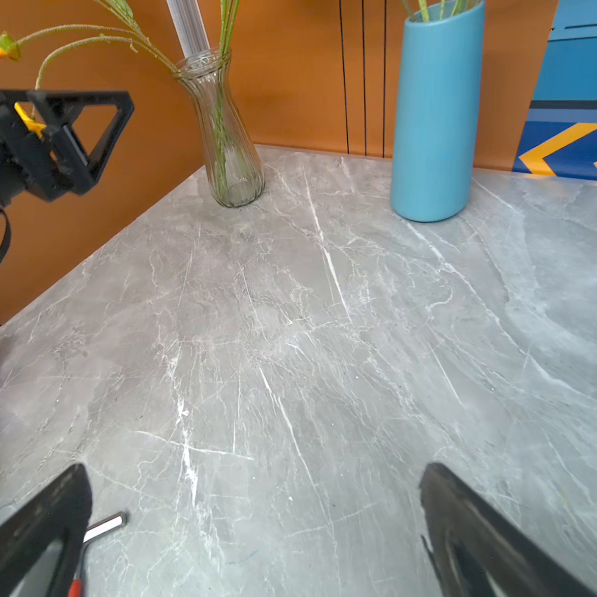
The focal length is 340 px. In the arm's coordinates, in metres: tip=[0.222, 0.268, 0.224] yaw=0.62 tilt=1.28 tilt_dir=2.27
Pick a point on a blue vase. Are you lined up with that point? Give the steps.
Blue vase: pixel (440, 73)
Going straight down, the gripper lands at: (331, 587)
Gap right in the picture ~ 0.193 m
Gap up in the picture ~ 0.355 m
Picture right, in the arm's axes = (cos(yaw), sin(yaw)) = (cos(0.62), sin(0.62)) = (0.814, 0.581)
Picture up, in the arm's axes = (-sin(yaw), cos(yaw)) = (-0.581, 0.814)
Move = gap right * picture right + gap up * picture up = 0.193 * (0.814, 0.581) + 0.355 * (-0.581, 0.814) = (-0.049, 0.401) m
New position = tip + move = (0.222, 0.268) + (-0.049, 0.401) = (0.173, 0.669) m
Length of the move = sqrt((-0.049)**2 + 0.401**2) = 0.404 m
Lined up (within 0.02 m)? 0.404 >= 0.02, so no
